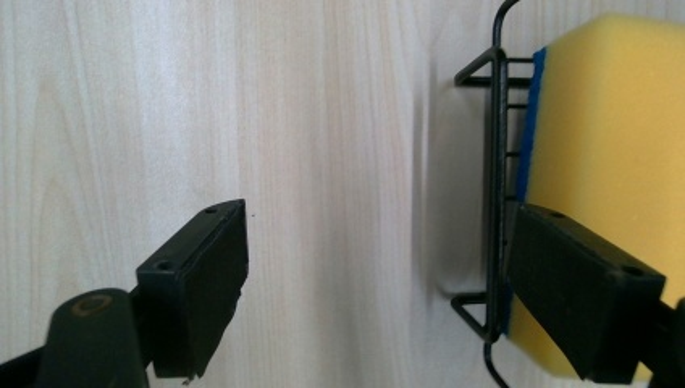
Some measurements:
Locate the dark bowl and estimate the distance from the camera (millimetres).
no dark bowl in view

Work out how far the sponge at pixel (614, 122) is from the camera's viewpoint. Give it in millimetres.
102 millimeters

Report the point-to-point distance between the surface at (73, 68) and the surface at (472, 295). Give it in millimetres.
209 millimeters

